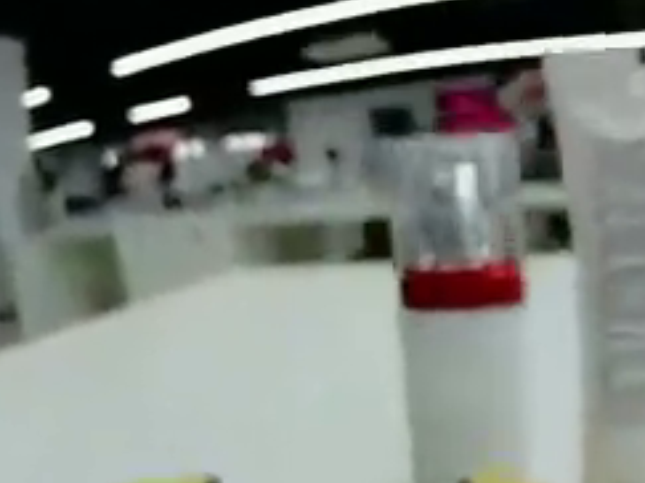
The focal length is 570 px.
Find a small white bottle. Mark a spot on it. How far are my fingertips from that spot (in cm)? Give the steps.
Where the fingertips would meet: pixel (391, 468), depth ≈ 12.8 cm
Small white bottle: pixel (460, 210), depth ≈ 15.6 cm
Forward = object depth - fingertip depth = 15.6 - 12.8 = 2.8 cm
Right of the fingertips ≈ 2.1 cm
Down from the fingertips ≈ -6.3 cm
Straight-line distance = √(forward² + right² + down²) = √(2.8² + 2.1² + (-6.3)²) = 7.2 cm
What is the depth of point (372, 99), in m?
5.51
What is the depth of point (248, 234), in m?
2.77
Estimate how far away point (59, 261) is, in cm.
326.8
